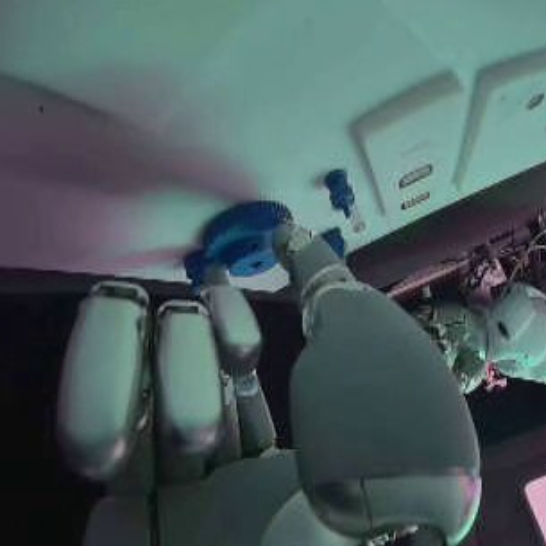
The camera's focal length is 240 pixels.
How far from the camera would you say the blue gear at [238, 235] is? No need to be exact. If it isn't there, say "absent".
The depth is 13 centimeters.
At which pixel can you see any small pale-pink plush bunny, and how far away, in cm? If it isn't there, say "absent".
absent
